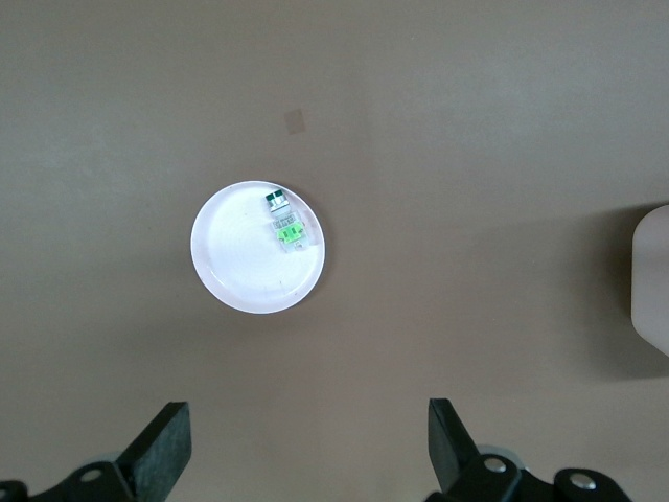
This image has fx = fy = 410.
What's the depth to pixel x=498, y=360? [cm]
59.1cm

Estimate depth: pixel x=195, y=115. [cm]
54.0cm

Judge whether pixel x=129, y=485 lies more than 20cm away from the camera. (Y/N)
N

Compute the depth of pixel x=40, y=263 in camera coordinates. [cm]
59.0cm

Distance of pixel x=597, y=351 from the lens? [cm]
58.2cm

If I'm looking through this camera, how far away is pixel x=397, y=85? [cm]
52.3cm

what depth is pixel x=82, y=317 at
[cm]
60.4cm

